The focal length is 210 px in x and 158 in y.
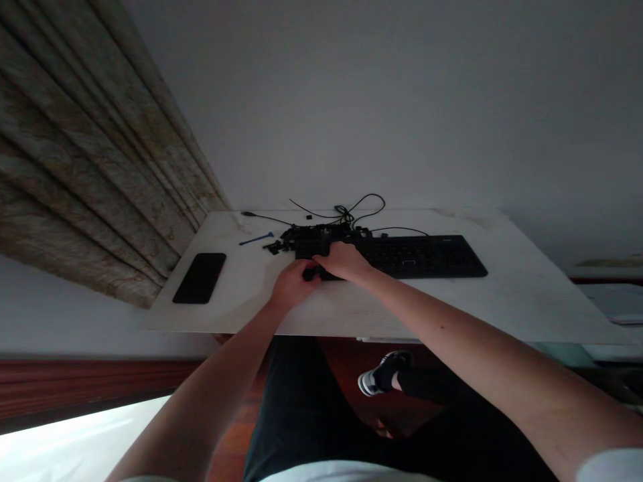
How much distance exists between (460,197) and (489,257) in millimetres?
247

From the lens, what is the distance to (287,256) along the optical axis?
0.51m

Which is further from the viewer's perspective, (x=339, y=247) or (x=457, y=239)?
(x=457, y=239)

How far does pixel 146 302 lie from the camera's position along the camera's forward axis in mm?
427

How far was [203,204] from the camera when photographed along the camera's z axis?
584 mm

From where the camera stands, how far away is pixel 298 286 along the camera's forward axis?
0.40 meters

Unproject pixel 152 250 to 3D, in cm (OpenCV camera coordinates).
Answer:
(-34.1, 2.7, 39.7)

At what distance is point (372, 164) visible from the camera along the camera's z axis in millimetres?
617

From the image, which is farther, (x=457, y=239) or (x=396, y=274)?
(x=457, y=239)

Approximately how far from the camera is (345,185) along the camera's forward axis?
2.027ft

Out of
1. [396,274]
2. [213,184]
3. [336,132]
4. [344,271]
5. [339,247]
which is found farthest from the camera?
[336,132]

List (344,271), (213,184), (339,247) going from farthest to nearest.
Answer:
(213,184) > (339,247) > (344,271)

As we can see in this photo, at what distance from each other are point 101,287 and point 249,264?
0.26 metres

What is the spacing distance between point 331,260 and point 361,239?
206 millimetres

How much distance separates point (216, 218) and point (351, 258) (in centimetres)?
46.5

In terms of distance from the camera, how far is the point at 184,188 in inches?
18.15

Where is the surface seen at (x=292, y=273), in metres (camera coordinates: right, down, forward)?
(-0.059, 0.087, 0.412)

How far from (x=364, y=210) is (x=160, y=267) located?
0.54m

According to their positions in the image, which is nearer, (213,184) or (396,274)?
(396,274)

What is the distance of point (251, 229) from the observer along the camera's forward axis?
22.54 inches

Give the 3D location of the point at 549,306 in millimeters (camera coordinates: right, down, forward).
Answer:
(415, 160, 418)

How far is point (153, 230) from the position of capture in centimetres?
39.5

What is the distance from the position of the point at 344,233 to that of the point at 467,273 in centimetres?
29.6
